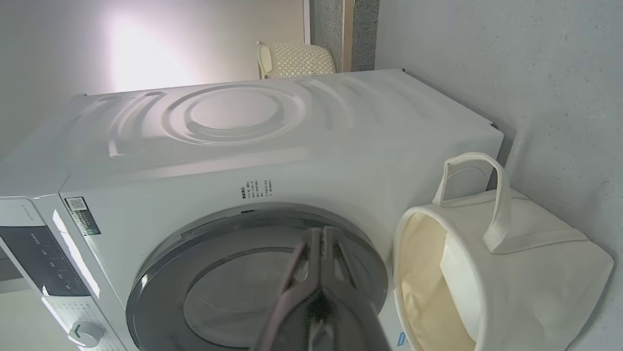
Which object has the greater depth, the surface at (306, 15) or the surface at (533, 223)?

the surface at (306, 15)

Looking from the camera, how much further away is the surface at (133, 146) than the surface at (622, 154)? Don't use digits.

sixteen centimetres

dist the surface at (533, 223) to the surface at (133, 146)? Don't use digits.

sixty-one centimetres

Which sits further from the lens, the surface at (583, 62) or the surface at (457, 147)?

the surface at (457, 147)

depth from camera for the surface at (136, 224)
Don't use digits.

forty-eight centimetres

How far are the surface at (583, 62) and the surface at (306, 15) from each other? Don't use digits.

one hundred ten centimetres

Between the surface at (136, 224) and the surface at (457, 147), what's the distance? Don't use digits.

fifty-one centimetres

